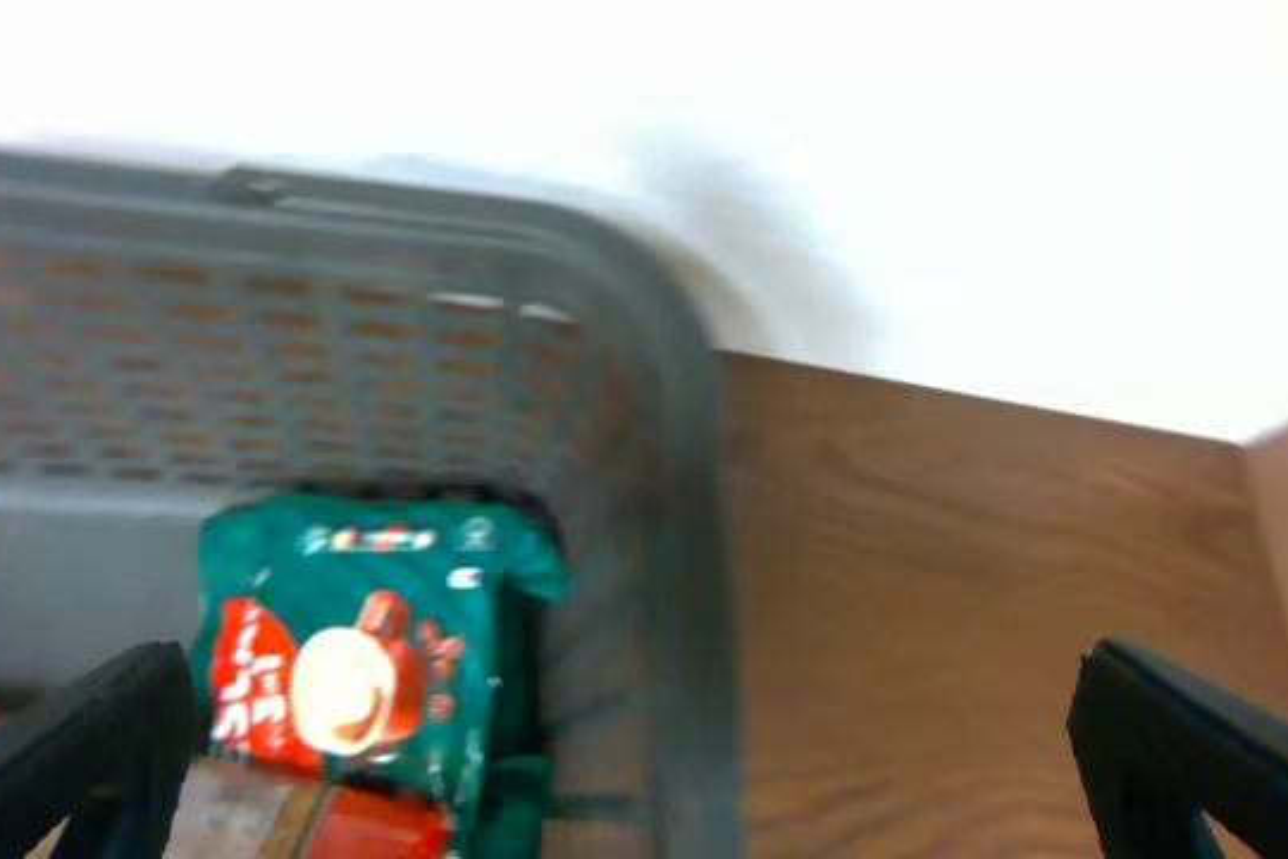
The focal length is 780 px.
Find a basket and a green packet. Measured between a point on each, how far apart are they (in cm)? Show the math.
Basket: pixel (187, 342), depth: about 33.0 cm
Green packet: pixel (347, 657), depth: about 35.3 cm
Difference across the image: about 15.4 cm
Depth difference = 35.3 - 33.0 = 2.3 cm
Total distance = sqrt(difference across the image^2 + depth difference^2) = sqrt(15.4^2 + 2.3^2) = 15.6 cm
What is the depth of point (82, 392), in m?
0.360
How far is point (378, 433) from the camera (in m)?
0.399
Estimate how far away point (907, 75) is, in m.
0.381
